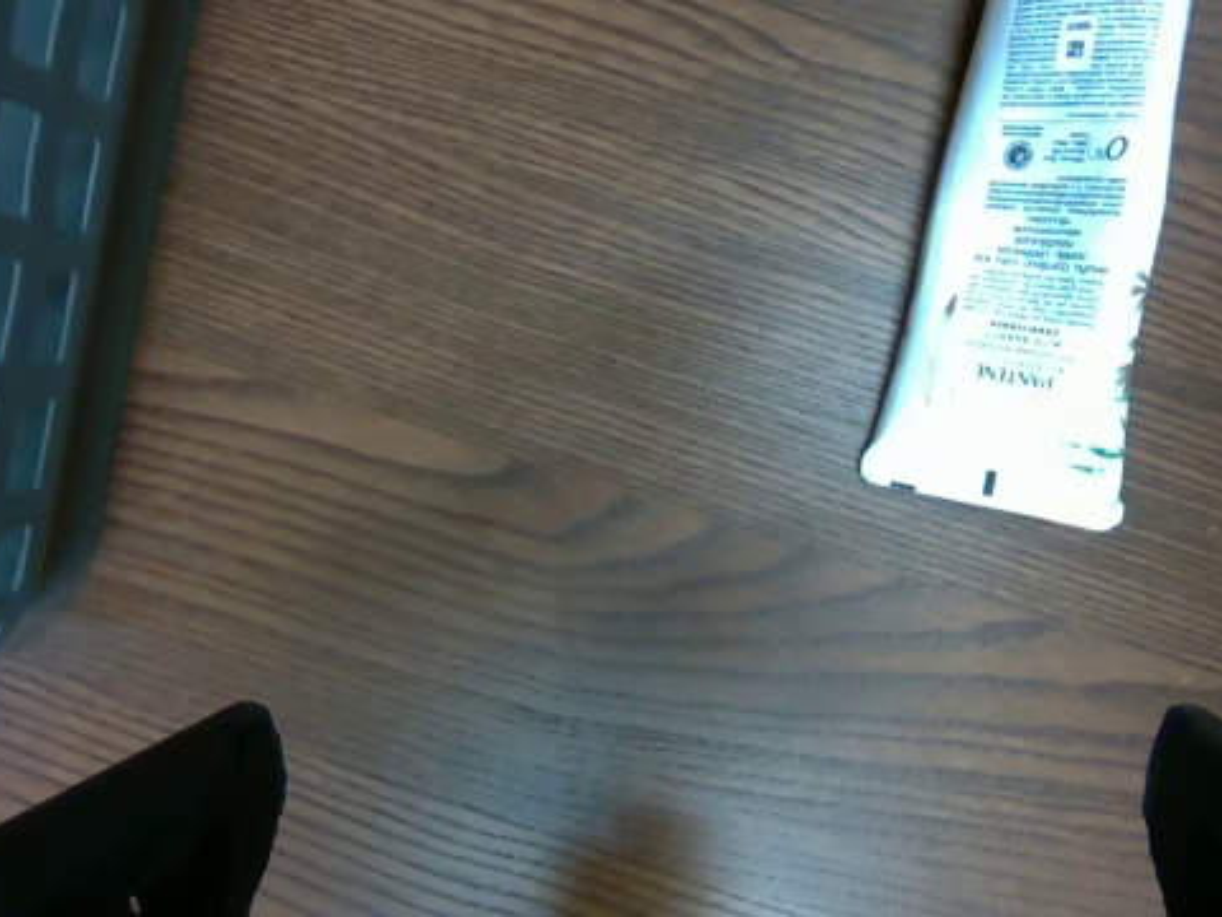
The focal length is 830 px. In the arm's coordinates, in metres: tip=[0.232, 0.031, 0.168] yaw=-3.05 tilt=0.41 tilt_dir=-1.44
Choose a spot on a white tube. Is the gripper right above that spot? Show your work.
White tube: pixel (999, 434)
Going straight down, the gripper lands at: (708, 537)
Offset right in the image: about 0.084 m
Offset up in the image: about 0.036 m
Image right, in the arm's axes = (cos(yaw), sin(yaw)) = (cos(-3.05), sin(-3.05)) = (-0.996, -0.091)
Image up, in the arm's axes = (-sin(yaw), cos(yaw)) = (0.091, -0.996)
Move = offset right * image right + offset up * image up = 0.084 * (-0.996, -0.091) + 0.036 * (0.091, -0.996) = (-0.080, -0.043) m
Goal = tip + move = (0.232, 0.031) + (-0.080, -0.043) = (0.152, -0.012) m
Distance to move = sqrt((-0.080)^2 + (-0.043)^2) = 0.091 m
Lined up (within 0.02 m)? 0.091 >= 0.02, so no
